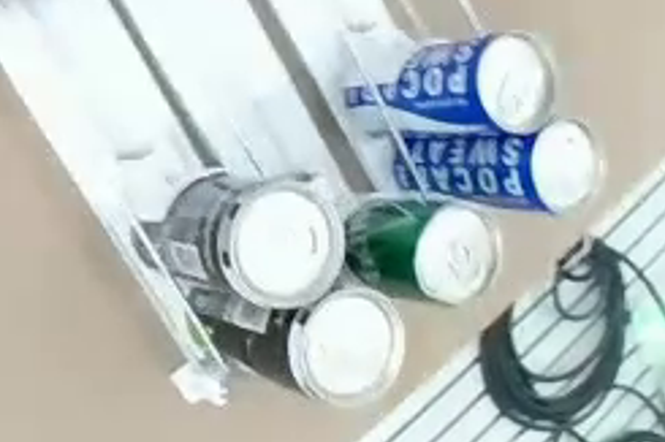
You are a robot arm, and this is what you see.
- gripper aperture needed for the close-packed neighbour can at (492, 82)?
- 4.3 cm.
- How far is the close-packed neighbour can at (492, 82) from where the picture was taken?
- 46.9 cm.
